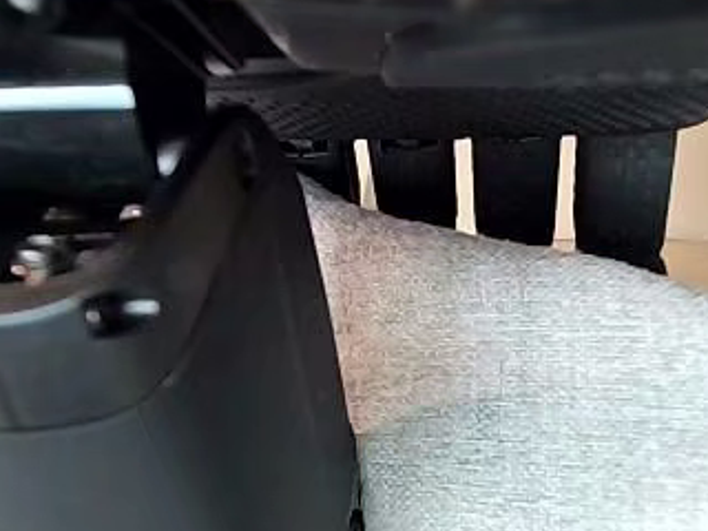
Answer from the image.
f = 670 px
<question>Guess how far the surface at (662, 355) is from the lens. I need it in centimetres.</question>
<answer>9.2 centimetres</answer>
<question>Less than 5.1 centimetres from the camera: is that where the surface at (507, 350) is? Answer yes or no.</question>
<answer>no</answer>
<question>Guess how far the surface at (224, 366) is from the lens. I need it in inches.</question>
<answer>2.3 inches</answer>
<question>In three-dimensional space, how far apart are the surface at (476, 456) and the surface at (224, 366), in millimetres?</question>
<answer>49 millimetres</answer>
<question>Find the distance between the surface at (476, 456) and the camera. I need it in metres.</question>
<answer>0.094 metres</answer>
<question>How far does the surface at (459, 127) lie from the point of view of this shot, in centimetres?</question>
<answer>8.4 centimetres</answer>
